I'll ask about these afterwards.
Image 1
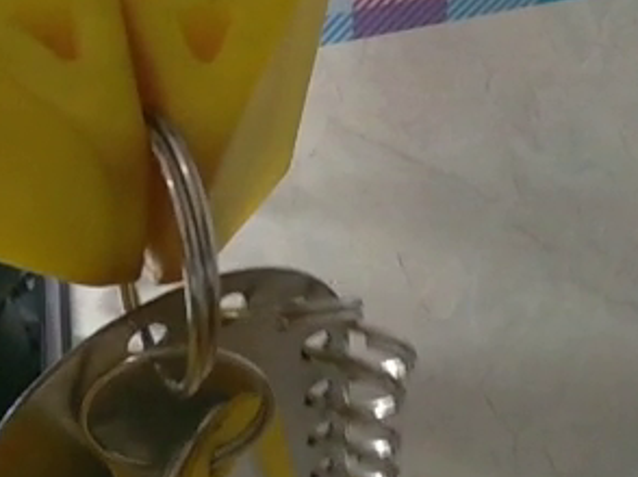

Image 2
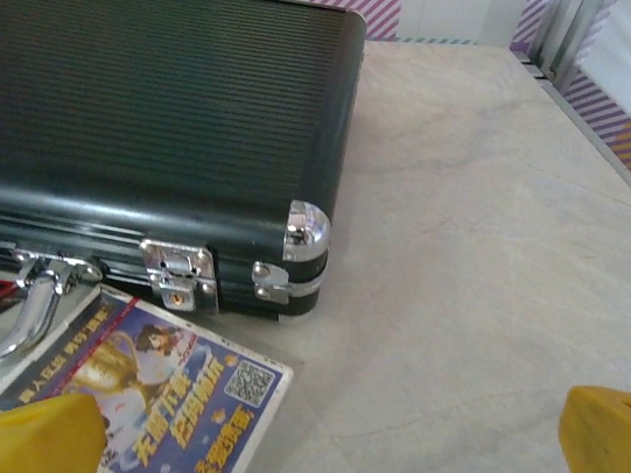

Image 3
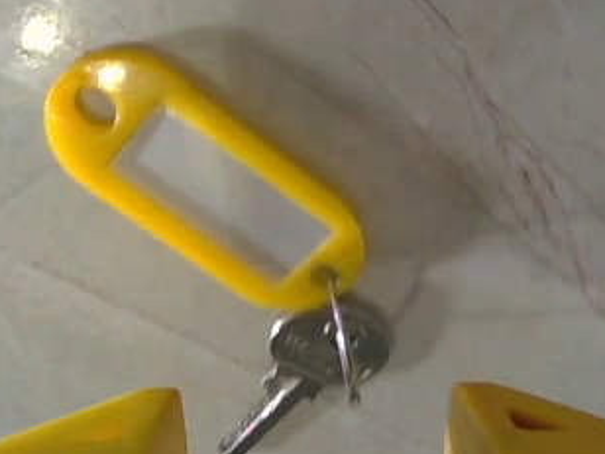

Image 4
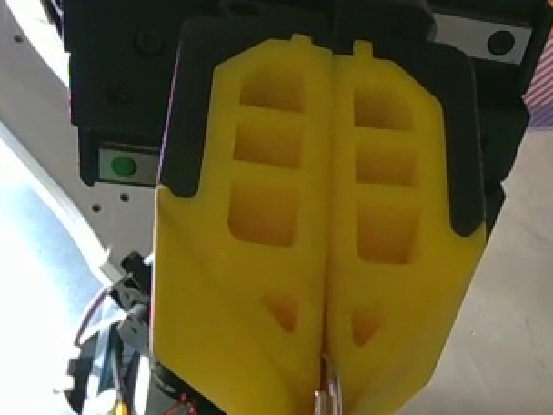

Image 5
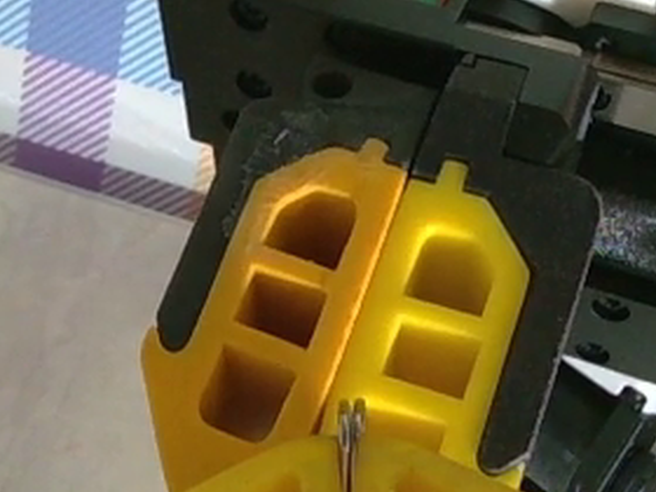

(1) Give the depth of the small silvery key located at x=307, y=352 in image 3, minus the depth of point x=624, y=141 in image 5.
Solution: -1.1 inches
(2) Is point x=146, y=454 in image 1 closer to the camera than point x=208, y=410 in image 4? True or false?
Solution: True
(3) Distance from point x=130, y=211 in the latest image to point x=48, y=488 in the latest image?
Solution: 11.8 inches
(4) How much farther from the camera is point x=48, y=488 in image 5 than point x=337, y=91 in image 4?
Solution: 16.3 inches
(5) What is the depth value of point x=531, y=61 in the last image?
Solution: 5.2 inches
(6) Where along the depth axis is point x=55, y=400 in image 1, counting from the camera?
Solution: 3.3 inches
